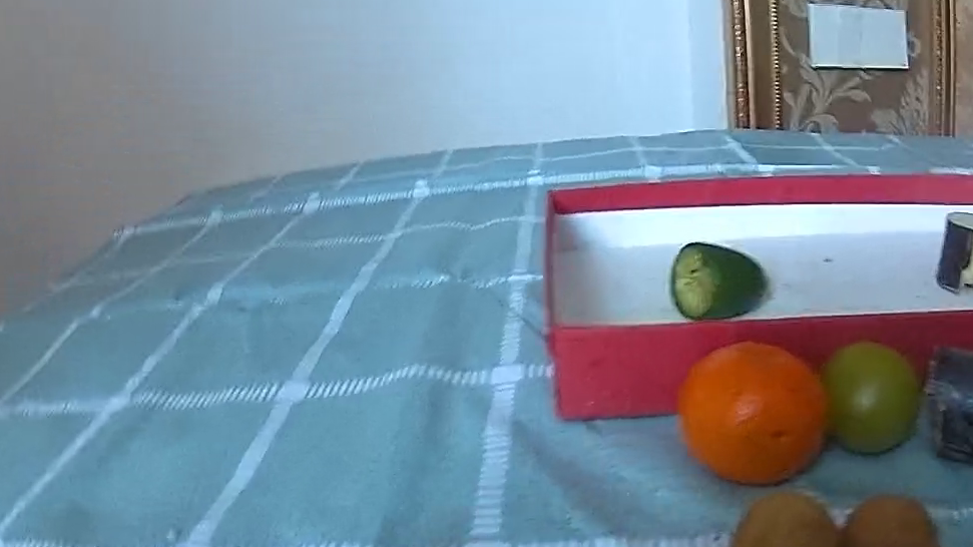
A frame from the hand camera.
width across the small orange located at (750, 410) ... 0.042 m.
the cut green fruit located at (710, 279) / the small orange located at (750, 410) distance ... 0.105 m.
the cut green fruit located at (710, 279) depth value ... 0.289 m.
